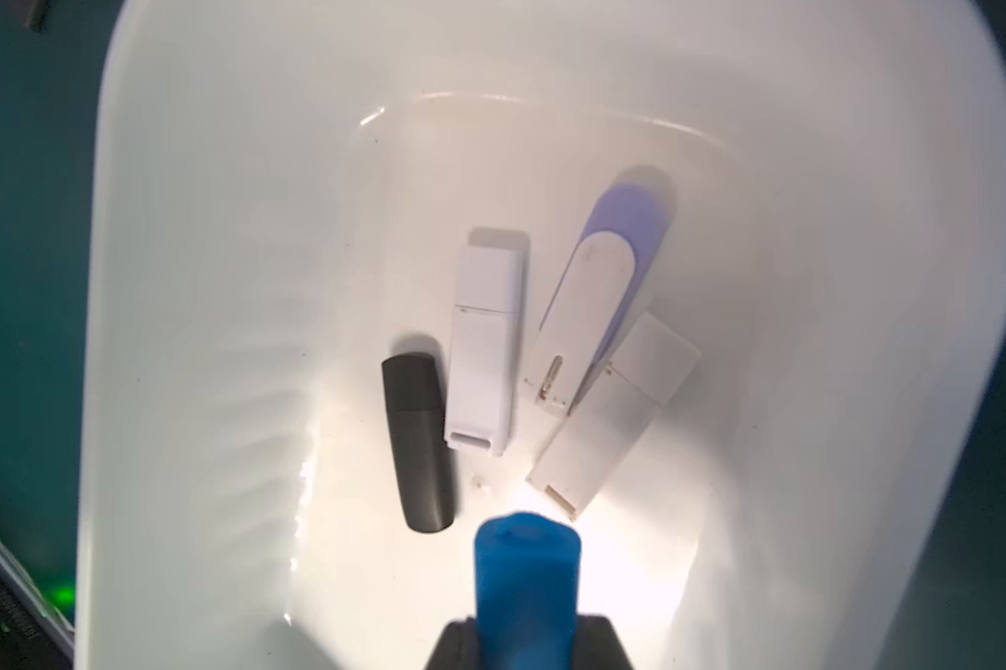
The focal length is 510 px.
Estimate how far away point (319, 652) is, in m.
0.188
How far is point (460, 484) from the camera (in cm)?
16.0
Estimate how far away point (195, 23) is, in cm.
10.5
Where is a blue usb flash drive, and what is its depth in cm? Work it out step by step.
Pixel: (526, 604)
Edge pixels: (480, 637), (574, 637)
Size in the image = 574 - 480 = 94 px
True size ≈ 1.5 cm
Depth = focal length * true size / size in the image = 510 * 1.5 / 94 = 8.1 cm
